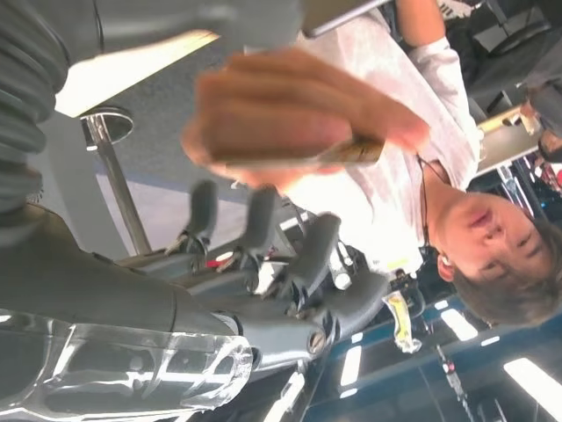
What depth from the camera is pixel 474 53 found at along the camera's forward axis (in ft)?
7.049

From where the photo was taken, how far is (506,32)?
206.8 cm

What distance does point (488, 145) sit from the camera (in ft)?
8.637

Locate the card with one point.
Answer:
(319, 156)

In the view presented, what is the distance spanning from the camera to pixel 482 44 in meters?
2.121

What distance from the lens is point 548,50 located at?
1910mm

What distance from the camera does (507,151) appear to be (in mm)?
2594
